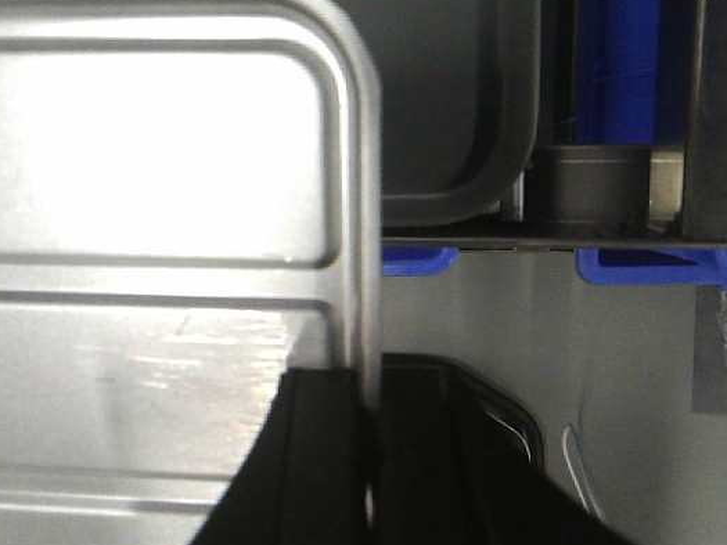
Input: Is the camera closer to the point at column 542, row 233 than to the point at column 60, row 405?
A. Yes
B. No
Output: B
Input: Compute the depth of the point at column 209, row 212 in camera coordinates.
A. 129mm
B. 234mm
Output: A
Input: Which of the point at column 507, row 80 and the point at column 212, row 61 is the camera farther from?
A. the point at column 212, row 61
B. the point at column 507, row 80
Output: B
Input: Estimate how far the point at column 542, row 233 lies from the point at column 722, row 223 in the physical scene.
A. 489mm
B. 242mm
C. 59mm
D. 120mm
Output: C
